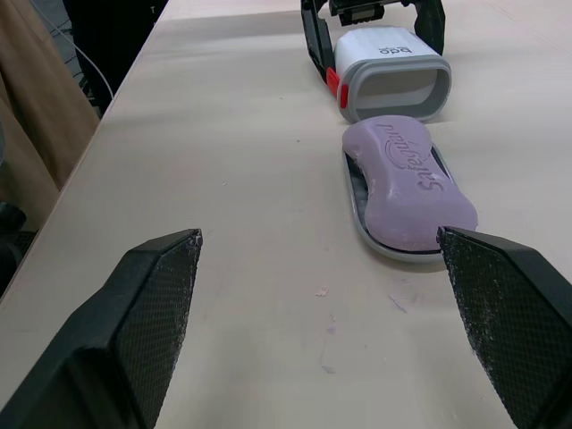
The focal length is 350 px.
Do you think pixel (424, 406) or pixel (401, 81) is closer to the camera? Reply in plain English.

Pixel (424, 406), by the look of it.

Q: distance between pixel (221, 188) and pixel (401, 81)? Reply in plain English.

Best guess: 5.5 inches.

Tell which is farther away: pixel (401, 93) or pixel (221, 188). Reply in plain English.

Pixel (401, 93), it's more distant.

How far does the camera sit from pixel (444, 66)? Reply in plain English.

Close to 8.7 inches.

Depth reading at pixel (332, 311)? Reply in plain English.

5.6 inches or so.

How far does the camera sit from pixel (80, 180)? Reply in plain English.

8.5 inches, roughly.

Give an estimate of the distance between pixel (401, 93) and pixel (332, 311). Reply in plain English.

Estimated: 6.6 inches.

